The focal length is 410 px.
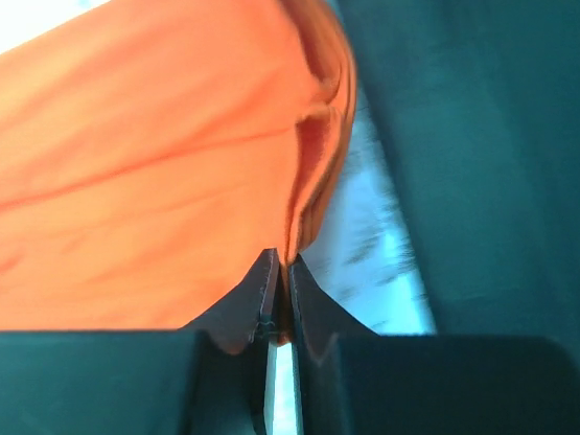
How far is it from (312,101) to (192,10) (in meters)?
0.09

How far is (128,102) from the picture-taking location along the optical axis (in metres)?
0.25

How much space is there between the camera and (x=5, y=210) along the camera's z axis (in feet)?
0.89

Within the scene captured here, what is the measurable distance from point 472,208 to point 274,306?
0.14 metres

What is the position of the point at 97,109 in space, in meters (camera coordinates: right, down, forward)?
(-0.120, -0.068, 0.252)

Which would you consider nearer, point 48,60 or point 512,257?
point 512,257

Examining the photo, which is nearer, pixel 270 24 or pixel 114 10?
pixel 270 24

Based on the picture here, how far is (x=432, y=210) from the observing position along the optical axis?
20.7cm

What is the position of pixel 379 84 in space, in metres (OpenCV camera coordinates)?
(0.047, -0.070, 0.214)

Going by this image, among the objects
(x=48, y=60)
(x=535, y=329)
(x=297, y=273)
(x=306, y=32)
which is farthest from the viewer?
(x=48, y=60)

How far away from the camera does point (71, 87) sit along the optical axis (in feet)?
0.84

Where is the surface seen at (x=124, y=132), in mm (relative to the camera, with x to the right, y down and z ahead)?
(-100, -52, 246)

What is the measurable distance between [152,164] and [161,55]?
6.5 cm

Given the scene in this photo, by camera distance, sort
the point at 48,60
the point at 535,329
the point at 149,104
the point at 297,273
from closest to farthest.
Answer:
the point at 297,273 → the point at 535,329 → the point at 149,104 → the point at 48,60

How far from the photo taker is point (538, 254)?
19.5cm

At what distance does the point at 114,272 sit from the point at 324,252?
0.13 metres

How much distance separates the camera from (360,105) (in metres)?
0.22

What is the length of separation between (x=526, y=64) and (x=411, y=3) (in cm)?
6.5

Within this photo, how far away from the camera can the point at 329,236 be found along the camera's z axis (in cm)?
22.0

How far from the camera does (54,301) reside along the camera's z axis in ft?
0.85

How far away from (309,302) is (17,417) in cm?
7.0

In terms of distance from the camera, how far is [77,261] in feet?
0.84
